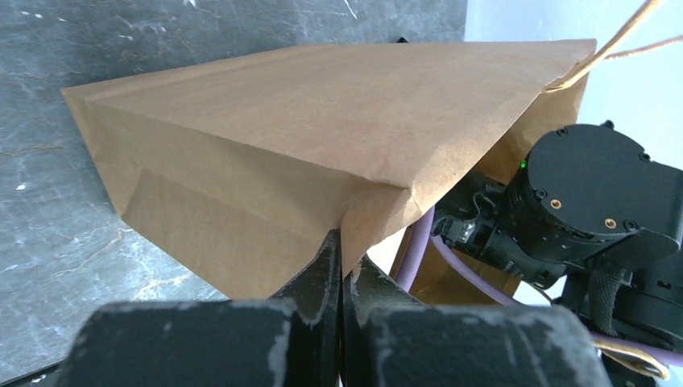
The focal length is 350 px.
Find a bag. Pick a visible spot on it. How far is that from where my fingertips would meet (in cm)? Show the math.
Where the fingertips would meet: at (342, 238), depth ≈ 14.9 cm
Bag: at (259, 149), depth ≈ 13.2 cm
Forward = object depth − fingertip depth = 13.2 − 14.9 = -1.7 cm
Right of the fingertips ≈ -3.1 cm
Down from the fingertips ≈ -3.6 cm
Total distance = √(forward² + right² + down²) = √((-1.7)² + (-3.1)² + (-3.6)²) = 5.0 cm
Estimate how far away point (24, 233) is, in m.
0.278
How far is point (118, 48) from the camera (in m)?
0.303
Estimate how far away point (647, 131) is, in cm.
59.6
